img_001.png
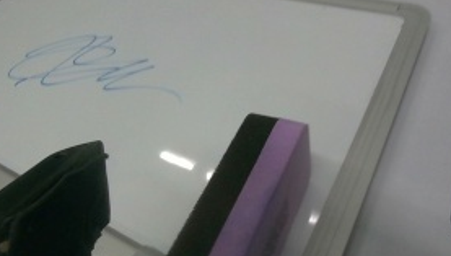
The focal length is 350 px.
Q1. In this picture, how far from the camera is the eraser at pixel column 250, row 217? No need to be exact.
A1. 13 cm

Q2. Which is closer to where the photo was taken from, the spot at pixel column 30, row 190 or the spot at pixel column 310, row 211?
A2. The spot at pixel column 30, row 190

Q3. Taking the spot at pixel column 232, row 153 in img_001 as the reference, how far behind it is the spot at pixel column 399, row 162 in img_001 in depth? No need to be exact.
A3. 4 cm

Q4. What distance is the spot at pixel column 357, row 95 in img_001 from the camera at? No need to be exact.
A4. 23 cm

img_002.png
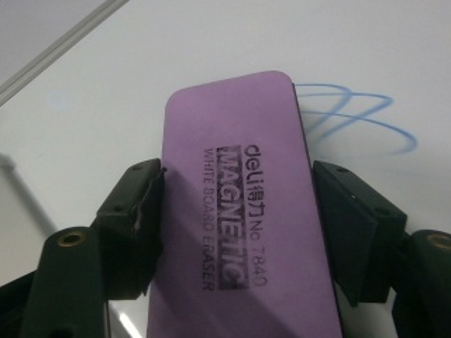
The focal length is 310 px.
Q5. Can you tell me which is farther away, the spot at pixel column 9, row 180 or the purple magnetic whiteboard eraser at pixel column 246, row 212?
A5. The spot at pixel column 9, row 180

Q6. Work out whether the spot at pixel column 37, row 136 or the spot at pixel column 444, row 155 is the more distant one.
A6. The spot at pixel column 37, row 136

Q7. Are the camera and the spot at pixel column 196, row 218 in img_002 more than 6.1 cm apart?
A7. Yes

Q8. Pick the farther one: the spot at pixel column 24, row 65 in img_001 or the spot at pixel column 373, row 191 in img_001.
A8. The spot at pixel column 24, row 65 in img_001

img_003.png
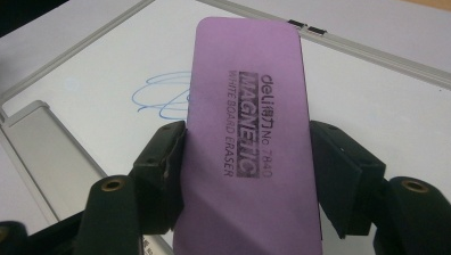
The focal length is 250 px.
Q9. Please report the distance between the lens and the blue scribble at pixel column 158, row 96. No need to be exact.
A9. 25 cm

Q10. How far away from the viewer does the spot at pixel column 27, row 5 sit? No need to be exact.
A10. 43 cm

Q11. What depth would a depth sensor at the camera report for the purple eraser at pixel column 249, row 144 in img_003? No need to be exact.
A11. 9 cm

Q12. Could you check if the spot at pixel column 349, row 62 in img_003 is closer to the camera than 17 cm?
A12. No

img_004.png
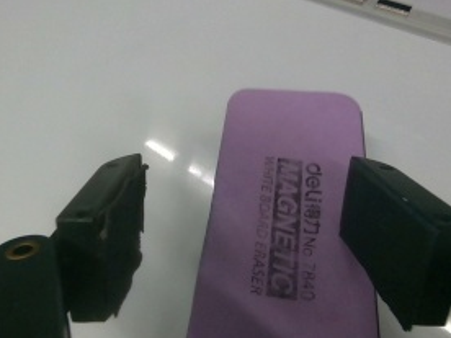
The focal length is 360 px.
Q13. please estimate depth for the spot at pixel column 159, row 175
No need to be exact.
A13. 16 cm

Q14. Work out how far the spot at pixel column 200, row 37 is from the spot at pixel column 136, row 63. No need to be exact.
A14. 4 cm

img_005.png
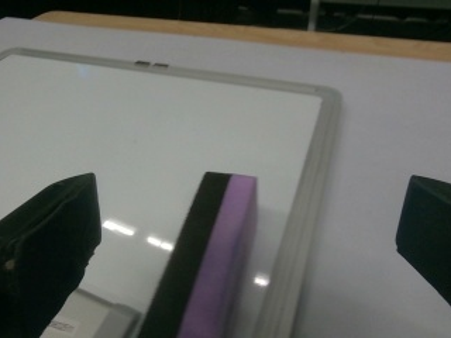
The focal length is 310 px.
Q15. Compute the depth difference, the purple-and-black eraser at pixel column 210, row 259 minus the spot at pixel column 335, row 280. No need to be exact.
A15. -5 cm

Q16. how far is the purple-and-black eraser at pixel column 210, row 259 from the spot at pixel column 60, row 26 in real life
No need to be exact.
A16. 53 cm

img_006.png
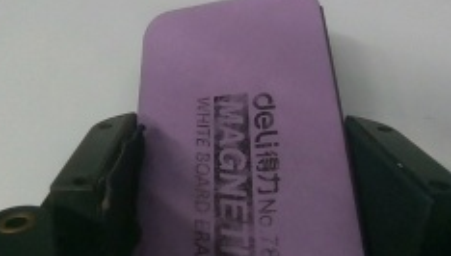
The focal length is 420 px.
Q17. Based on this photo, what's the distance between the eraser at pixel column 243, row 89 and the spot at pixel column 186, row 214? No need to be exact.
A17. 3 cm

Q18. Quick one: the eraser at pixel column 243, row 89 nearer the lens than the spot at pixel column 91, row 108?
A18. Yes

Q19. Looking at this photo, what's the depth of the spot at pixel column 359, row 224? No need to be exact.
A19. 8 cm

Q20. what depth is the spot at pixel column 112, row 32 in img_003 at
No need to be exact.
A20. 33 cm

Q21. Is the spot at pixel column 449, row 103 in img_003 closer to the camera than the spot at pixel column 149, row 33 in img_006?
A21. No

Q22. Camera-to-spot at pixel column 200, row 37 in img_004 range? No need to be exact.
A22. 20 cm

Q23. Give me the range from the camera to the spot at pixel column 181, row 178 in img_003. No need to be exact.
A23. 9 cm

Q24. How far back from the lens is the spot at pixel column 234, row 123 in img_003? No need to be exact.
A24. 10 cm

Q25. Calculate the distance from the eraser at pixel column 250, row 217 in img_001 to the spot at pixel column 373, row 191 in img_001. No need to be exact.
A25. 9 cm

